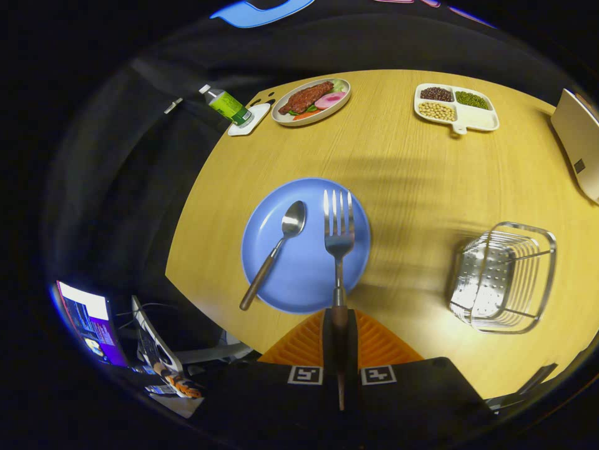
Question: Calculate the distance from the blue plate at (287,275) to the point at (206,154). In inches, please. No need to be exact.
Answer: approximately 37 inches

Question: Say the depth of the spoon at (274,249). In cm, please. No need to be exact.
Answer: approximately 30 centimetres

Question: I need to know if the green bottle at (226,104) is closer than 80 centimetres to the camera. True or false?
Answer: true

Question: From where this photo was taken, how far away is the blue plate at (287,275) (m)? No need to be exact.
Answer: approximately 0.29 metres

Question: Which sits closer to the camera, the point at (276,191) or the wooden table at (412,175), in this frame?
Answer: the wooden table at (412,175)

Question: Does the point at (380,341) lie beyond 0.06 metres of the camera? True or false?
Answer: true

